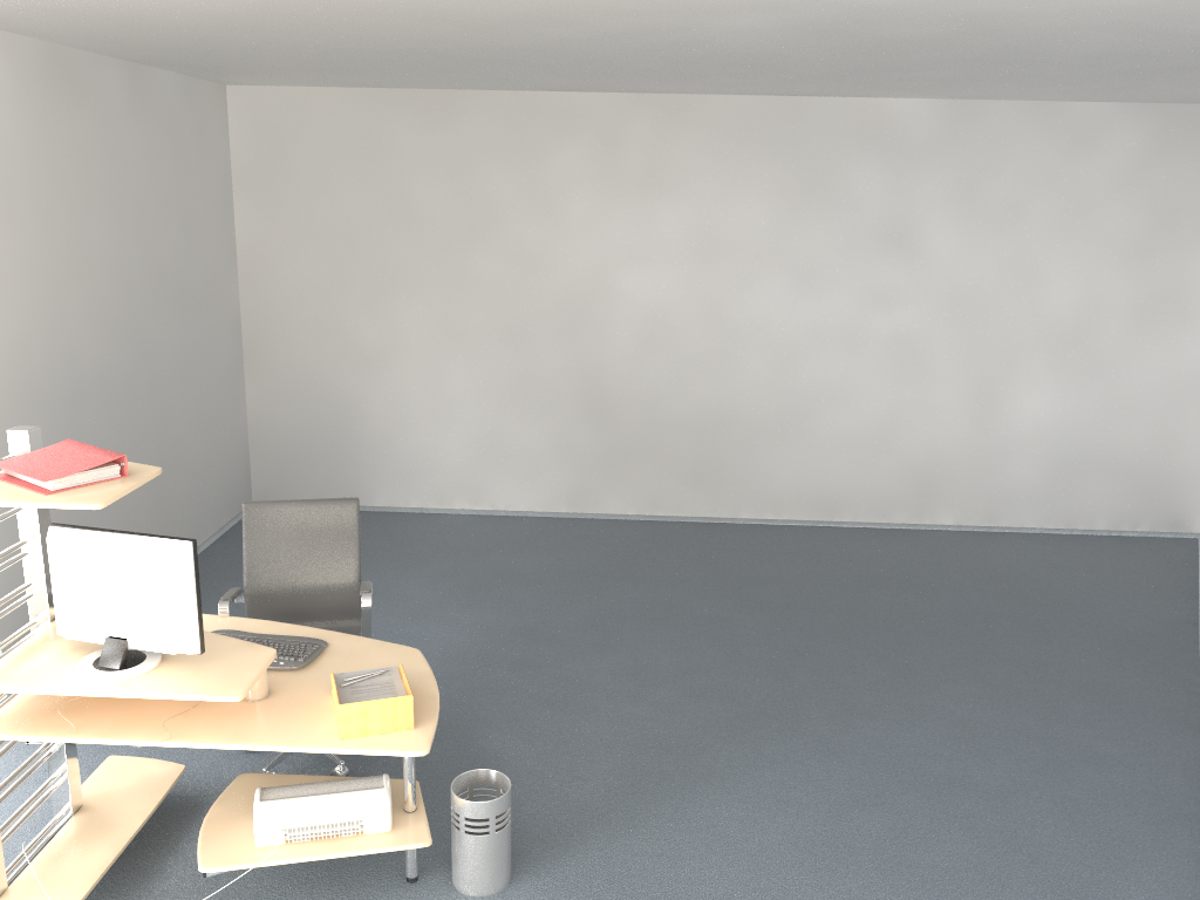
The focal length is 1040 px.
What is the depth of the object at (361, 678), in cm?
338.6
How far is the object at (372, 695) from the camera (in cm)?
331.8
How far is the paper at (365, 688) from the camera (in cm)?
332.3
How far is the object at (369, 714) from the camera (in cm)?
333.2
